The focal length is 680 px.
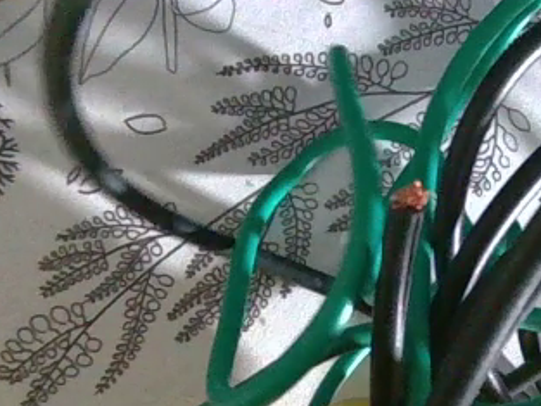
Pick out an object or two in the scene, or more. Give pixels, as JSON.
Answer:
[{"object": "green cable", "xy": [296, 275]}]

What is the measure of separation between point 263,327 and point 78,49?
0.157 ft

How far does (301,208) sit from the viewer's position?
10.2 centimetres

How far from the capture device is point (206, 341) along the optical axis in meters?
0.10

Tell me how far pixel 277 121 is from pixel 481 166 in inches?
1.33

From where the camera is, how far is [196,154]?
10.2 centimetres

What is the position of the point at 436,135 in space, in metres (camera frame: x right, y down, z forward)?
(0.020, -0.008, 0.079)

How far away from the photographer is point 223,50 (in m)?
0.10

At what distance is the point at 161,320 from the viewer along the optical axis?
0.10 metres

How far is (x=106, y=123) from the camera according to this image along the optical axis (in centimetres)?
10.1

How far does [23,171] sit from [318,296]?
4.5 cm

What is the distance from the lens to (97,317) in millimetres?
98

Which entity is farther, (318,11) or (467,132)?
(318,11)

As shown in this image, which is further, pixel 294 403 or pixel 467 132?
pixel 294 403

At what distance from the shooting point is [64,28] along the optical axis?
10.1 centimetres

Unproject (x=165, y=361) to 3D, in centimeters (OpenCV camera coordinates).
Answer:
(-1.4, 2.2, 9.8)
